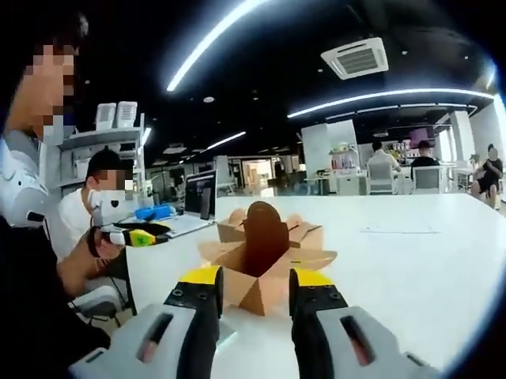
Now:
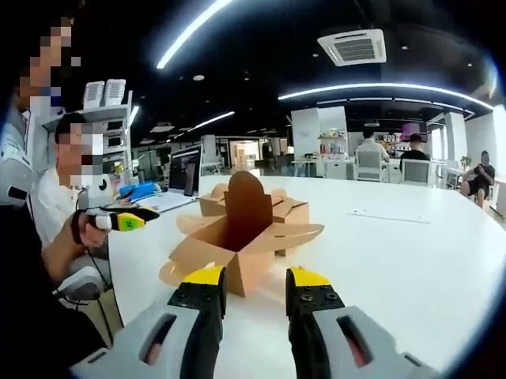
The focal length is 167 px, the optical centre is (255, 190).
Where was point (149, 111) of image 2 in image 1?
[161, 133]
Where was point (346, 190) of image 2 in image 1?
[359, 207]
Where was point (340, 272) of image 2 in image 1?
[352, 290]
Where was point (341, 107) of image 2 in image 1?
[350, 121]
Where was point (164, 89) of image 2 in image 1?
[175, 111]
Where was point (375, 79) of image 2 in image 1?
[379, 88]
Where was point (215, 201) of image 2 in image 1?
[233, 227]
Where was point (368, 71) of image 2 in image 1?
[372, 81]
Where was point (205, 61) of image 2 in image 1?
[214, 83]
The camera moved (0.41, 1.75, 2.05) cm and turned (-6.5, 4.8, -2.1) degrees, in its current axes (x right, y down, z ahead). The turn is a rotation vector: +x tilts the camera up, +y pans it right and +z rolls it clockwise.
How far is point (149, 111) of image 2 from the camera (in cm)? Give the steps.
Match in image 1: (161, 133)
Lens distortion: too large to triangulate
Depth ≈ 351.7 cm
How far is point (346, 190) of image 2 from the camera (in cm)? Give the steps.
Match in image 1: (359, 207)
Lens distortion: too large to triangulate
Depth ≈ 71.1 cm
